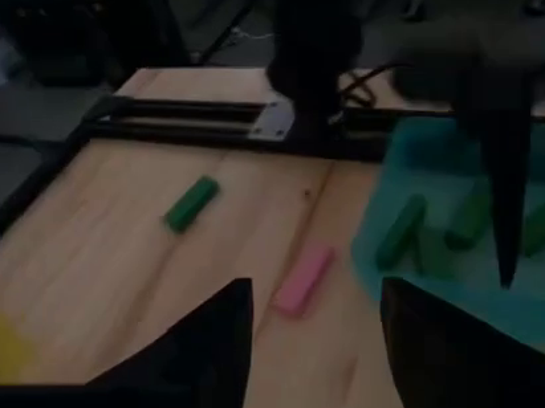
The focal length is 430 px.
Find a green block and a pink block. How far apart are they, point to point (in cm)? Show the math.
Green block: pixel (191, 204), depth ≈ 48.4 cm
Pink block: pixel (305, 277), depth ≈ 39.0 cm
Difference across the image ≈ 14.1 cm
Depth difference = 48.4 - 39.0 = 9.4 cm
Straight-line distance = √(difference across the image² + depth difference²) = √(14.1² + 9.4²) = 16.9 cm
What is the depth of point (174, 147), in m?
0.588
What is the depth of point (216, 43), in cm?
251.6
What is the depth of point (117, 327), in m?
0.419
